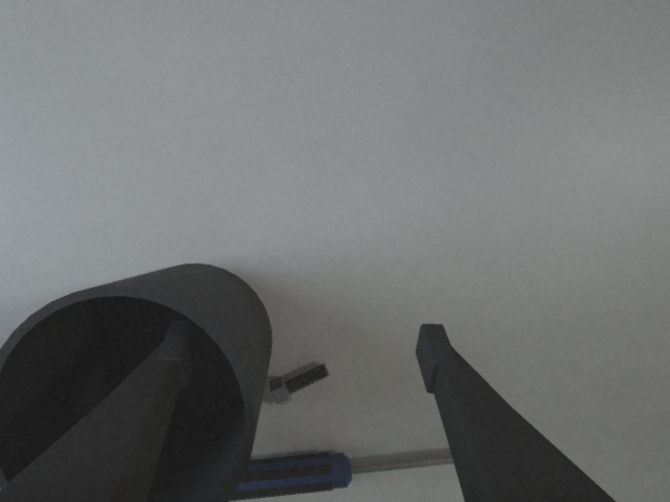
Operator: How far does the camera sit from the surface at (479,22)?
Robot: It's roughly 22.8 cm from the lens.
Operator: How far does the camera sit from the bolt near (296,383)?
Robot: It's roughly 21.7 cm from the lens.
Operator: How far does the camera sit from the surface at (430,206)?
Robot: It's roughly 22.9 cm from the lens.
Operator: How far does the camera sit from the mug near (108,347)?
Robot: It's roughly 19.8 cm from the lens.
